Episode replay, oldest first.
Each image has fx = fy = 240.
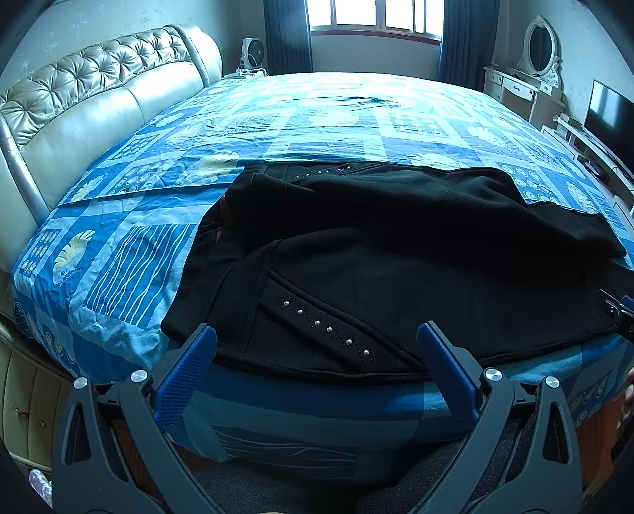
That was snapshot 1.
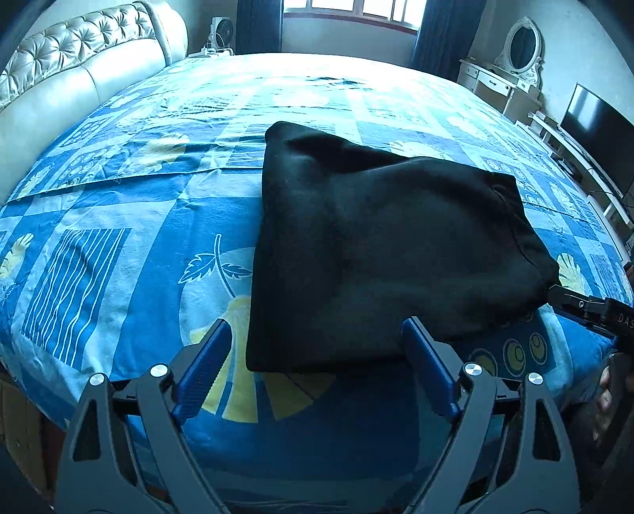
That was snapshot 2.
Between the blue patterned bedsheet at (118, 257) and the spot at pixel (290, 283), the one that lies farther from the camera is the blue patterned bedsheet at (118, 257).
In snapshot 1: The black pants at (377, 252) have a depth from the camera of 23.3 centimetres.
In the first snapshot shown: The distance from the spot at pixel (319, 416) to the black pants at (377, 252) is 15.6 centimetres.
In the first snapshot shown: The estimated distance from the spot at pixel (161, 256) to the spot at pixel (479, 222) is 39.0 centimetres.
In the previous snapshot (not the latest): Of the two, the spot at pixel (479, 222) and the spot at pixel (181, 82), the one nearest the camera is the spot at pixel (479, 222).
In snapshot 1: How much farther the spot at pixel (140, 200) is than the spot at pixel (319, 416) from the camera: 21.5 centimetres.
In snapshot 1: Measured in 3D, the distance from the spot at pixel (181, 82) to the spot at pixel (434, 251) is 146.3 centimetres.
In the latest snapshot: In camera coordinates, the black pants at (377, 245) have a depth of 16.2 centimetres.
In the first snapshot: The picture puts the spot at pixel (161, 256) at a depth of 27.0 centimetres.
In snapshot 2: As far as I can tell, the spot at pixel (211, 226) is 21.4 centimetres from the camera.
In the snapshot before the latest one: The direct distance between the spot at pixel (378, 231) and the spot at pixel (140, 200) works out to 42.8 centimetres.
